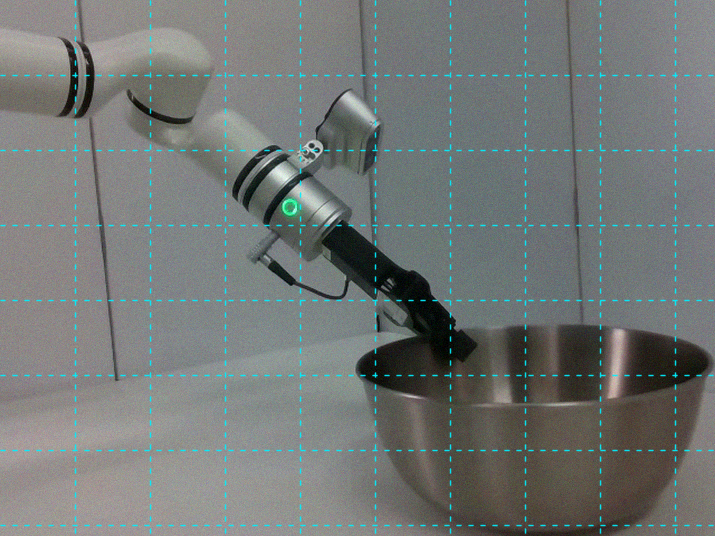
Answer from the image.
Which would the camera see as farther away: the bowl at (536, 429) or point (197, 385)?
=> point (197, 385)
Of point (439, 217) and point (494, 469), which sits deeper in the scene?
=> point (439, 217)
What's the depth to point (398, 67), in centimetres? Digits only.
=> 97.2
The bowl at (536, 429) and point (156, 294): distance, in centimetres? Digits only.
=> 63.5
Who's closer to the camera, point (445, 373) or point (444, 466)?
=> point (444, 466)
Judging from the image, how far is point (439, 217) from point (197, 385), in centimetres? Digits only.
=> 39.1
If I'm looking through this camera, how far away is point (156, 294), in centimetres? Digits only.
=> 87.8
